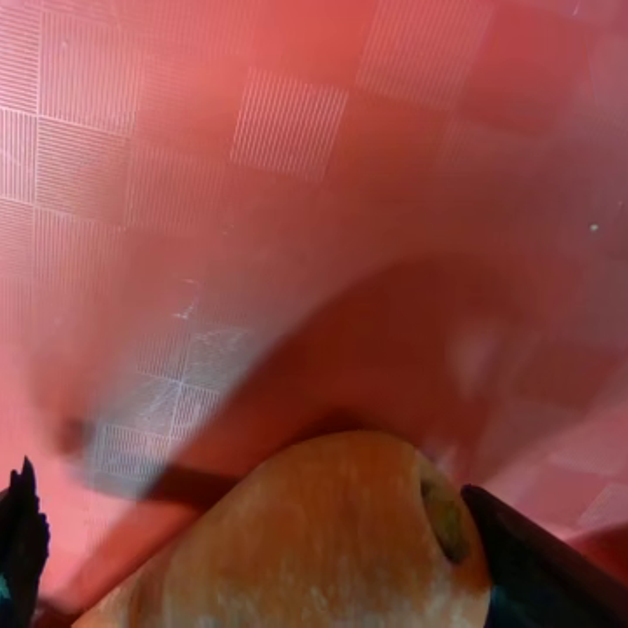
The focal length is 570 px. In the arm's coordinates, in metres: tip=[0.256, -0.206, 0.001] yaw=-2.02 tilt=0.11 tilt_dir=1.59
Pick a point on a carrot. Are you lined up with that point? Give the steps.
Carrot: at (299, 541)
Where the gripper would land: (248, 476)
Gap right in the picture: about 0.010 m
Gap up in the picture: about 0.015 m (as if seen from straight overhead; perspective puts the point's pixel below the landing spot)
Picture right, in the arm's axes = (cos(yaw), sin(yaw)) = (cos(-2.02), sin(-2.02)) = (-0.434, -0.901)
Picture up, in the arm's axes = (-sin(yaw), cos(yaw)) = (0.901, -0.434)
Move = gap right * picture right + gap up * picture up = 0.010 * (-0.434, -0.901) + 0.015 * (0.901, -0.434) = (0.009, -0.016) m
New position = tip + move = (0.256, -0.206) + (0.009, -0.016) = (0.265, -0.222) m
Length of the move = sqrt(0.009^2 + (-0.016)^2) = 0.018 m
Lined up (within 0.02 m)? 0.018 < 0.02, so yes
